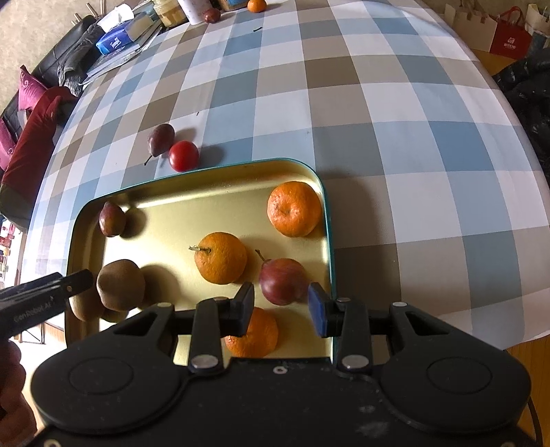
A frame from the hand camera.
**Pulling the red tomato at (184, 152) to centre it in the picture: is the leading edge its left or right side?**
right

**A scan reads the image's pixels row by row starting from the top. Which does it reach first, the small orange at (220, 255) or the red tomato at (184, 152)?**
the red tomato

